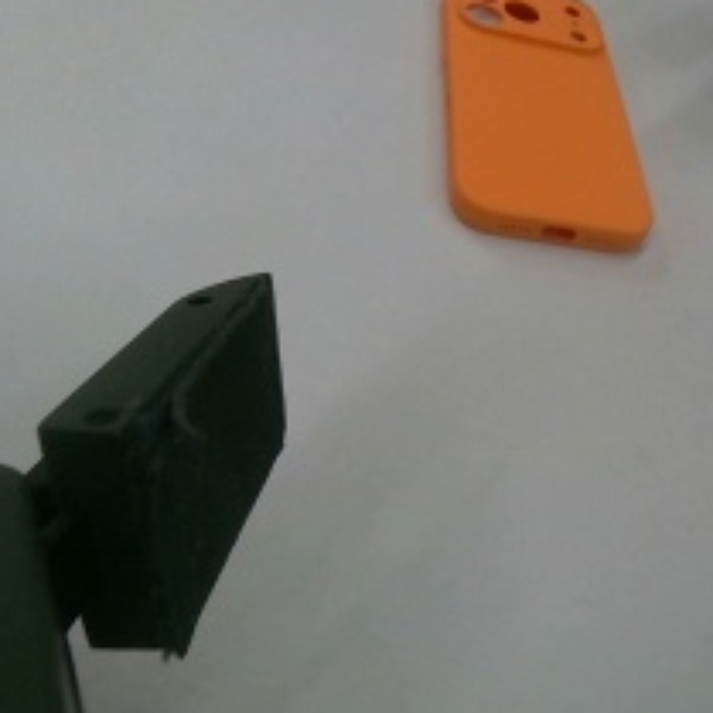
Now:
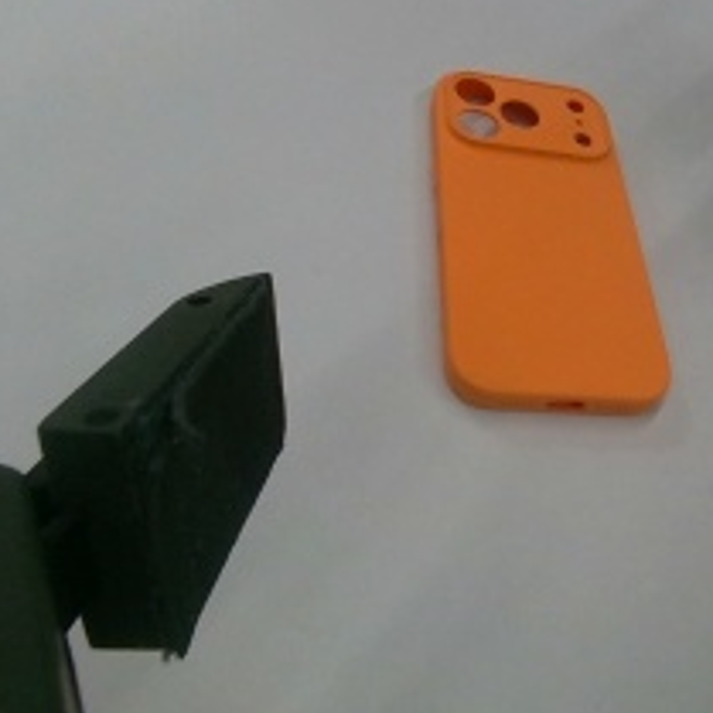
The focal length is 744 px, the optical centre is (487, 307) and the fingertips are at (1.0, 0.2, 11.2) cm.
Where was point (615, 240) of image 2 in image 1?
[606, 114]
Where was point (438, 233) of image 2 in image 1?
[446, 93]
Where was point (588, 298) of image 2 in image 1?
[581, 153]
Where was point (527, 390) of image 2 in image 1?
[525, 213]
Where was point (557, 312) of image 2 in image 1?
[553, 159]
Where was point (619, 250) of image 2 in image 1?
[609, 121]
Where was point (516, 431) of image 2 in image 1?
[514, 253]
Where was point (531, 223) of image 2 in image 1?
[531, 92]
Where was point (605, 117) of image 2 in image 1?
[598, 23]
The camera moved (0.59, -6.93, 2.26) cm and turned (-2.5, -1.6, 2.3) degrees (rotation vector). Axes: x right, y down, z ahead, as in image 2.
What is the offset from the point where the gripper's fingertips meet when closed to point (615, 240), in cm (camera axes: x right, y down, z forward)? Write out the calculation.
Match in image 1: (606, 114)
Lens distortion: small
With the camera's turn undone = (606, 114) rotated by (2.5, 1.6, -2.3) degrees = (620, 73)
Parallax in y = 73 − 240 = -167 px
Pixels from centre = 73 − 307 = -234 px
Depth = (focal length × move down − pixels from centre × move ahead) / parallax = (744 × (-6.93) − (-234) × 2.26) / (-167) = (-5155.92 − (-528.84)) / (-167) = -4627.08 / (-167) = 27.7 cm
Right of the camera = (x − centre x) × depth / focal length = (615 − 487) × 27.7 / 744 = 4.8 cm
Down from the camera = (y − centre y) × depth / focal length = (240 − 307) × 27.7 / 744 = -2.5 cm
From the fingertips = (right, down, depth) − fingertips = (4.8, -2.5, 27.7) − (1.0, 0.2, 11.2) = (3.8, -2.7, 16.5) cm
If I closed now, would that point be between the fingertips? no
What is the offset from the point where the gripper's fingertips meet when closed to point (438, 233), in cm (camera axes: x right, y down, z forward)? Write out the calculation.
Match in image 1: (446, 93)
Lens distortion: small
With the camera's turn undone = (446, 93) rotated by (2.5, 1.6, -2.3) degrees = (457, 59)
Parallax in y = 59 − 233 = -174 px
Pixels from centre = 59 − 307 = -248 px
Depth = (focal length × move down − pixels from centre × move ahead) / parallax = (744 × (-6.93) − (-248) × 2.26) / (-174) = (-5155.92 − (-560.48)) / (-174) = -4595.44 / (-174) = 26.4 cm
Right of the camera = (x − centre x) × depth / focal length = (438 − 487) × 26.4 / 744 = -1.7 cm
Down from the camera = (y − centre y) × depth / focal length = (233 − 307) × 26.4 / 744 = -2.6 cm
From the fingertips = (right, down, depth) − fingertips = (-1.7, -2.6, 26.4) − (1.0, 0.2, 11.2) = (-2.7, -2.8, 15.2) cm
If I closed now, would that point be between the fingertips? no
